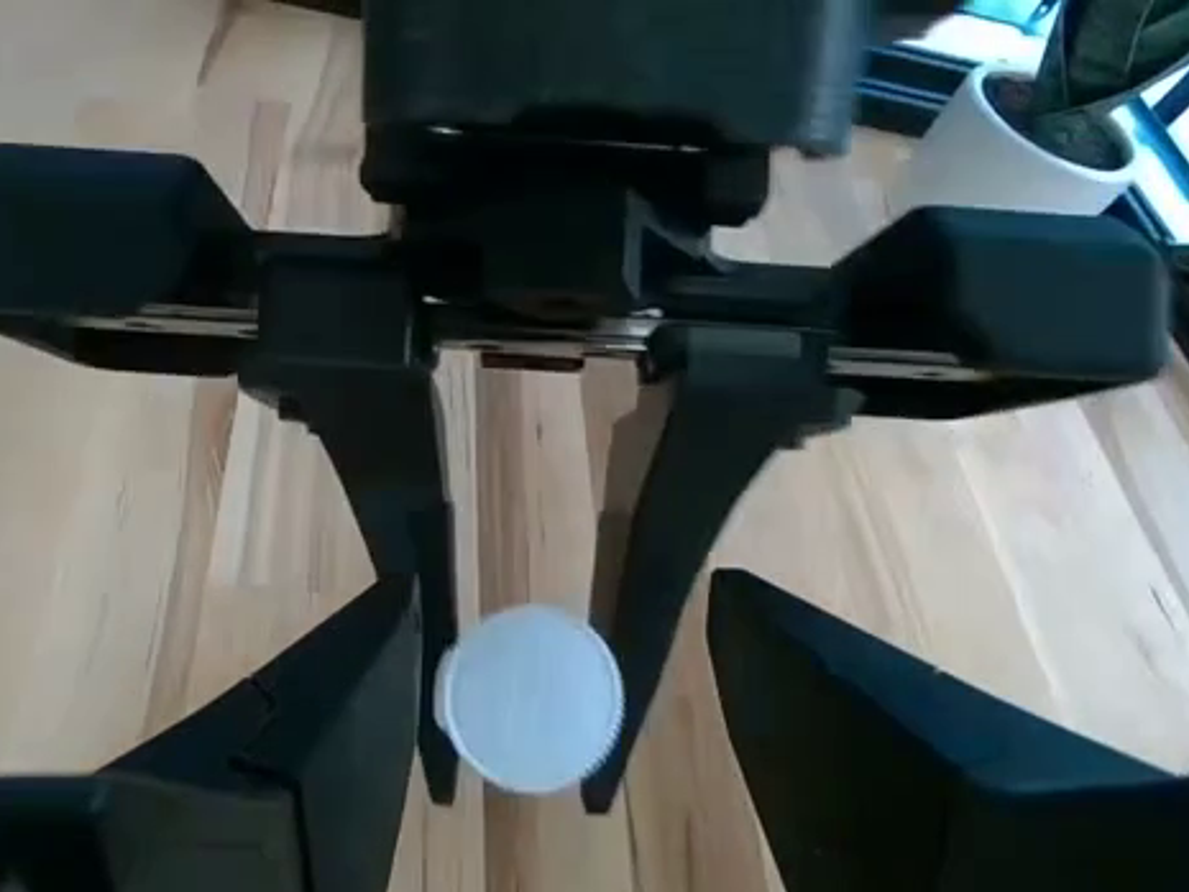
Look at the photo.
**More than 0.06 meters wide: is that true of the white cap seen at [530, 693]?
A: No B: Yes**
A

